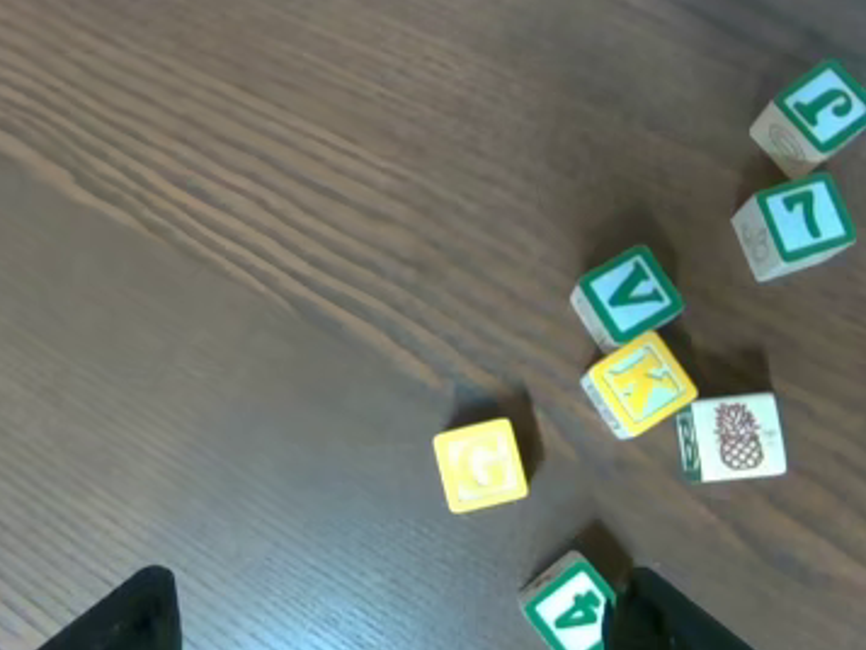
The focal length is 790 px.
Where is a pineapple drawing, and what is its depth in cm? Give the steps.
Position in the image: (738, 442)
Opposite edges: (731, 402), (745, 469)
Apparent span = √((745 − 731)² + (469 − 402)²) = 68 px
Actual span ≈ 2.4 cm
Distance from the camera = focal length × actual span / apparent span = 790 × 2.4 / 68 = 27.9 cm
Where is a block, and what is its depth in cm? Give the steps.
Position in the image: (627, 299)
Opposite edges: (605, 265), (644, 333)
Apparent span = √((644 − 605)² + (333 − 265)²) = 78 px
Actual span ≈ 2.9 cm
Distance from the camera = focal length × actual span / apparent span = 790 × 2.9 / 78 = 29.4 cm
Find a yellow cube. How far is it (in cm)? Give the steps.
Position in the image: (474, 452)
Opposite edges: (471, 425), (489, 505)
Apparent span = √((489 − 471)² + (505 − 425)²) = 82 px
Actual span ≈ 3.1 cm
Distance from the camera = focal length × actual span / apparent span = 790 × 3.1 / 82 = 29.9 cm
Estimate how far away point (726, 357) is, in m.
0.321
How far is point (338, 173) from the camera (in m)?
0.355
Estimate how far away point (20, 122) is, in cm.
38.0
